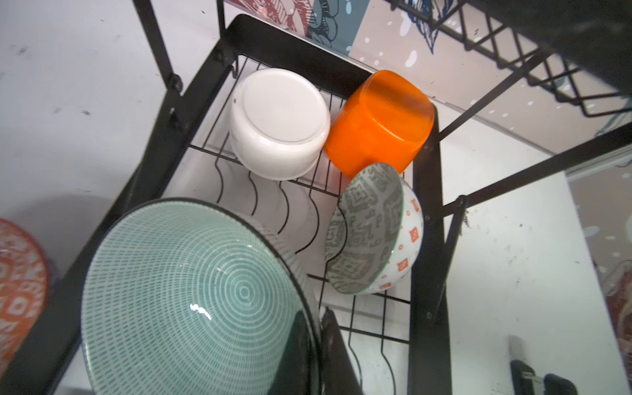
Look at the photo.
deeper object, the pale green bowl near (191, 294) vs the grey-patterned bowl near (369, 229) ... grey-patterned bowl
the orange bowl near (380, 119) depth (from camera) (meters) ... 0.22
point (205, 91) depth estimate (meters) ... 0.23
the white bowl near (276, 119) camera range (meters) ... 0.22
